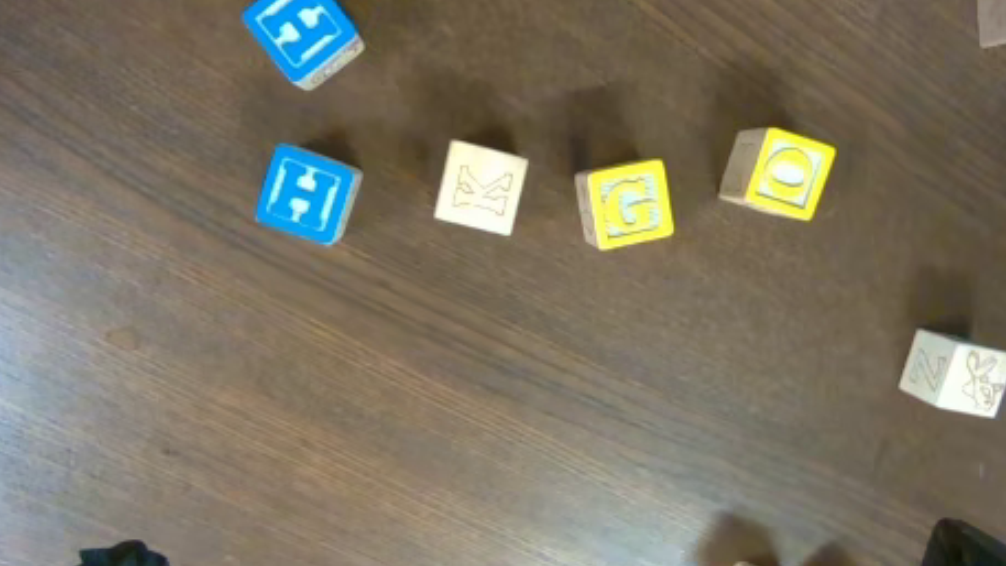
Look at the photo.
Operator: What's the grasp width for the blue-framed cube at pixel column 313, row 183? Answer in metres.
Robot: 0.032 m.
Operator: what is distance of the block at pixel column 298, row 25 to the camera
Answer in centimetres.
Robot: 25.5 cm.
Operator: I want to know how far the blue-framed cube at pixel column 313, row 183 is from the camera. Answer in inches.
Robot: 10.5 in.
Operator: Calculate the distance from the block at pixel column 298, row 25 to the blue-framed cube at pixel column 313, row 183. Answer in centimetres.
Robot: 5.6 cm.
